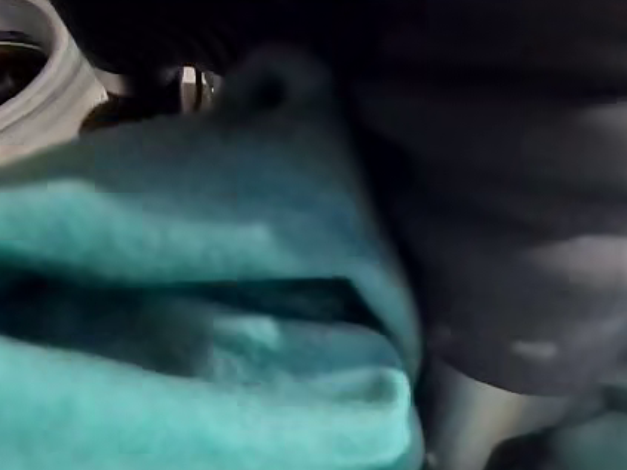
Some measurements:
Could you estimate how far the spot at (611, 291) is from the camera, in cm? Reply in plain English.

About 6cm.

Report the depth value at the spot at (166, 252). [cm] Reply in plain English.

I'd say 5cm.

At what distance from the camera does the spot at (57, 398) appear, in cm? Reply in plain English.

Roughly 5cm.

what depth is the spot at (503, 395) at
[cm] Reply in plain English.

6cm.

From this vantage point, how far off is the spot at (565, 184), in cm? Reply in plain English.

Depth: 5cm.

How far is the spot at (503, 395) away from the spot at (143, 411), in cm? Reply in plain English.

The distance is about 5cm.

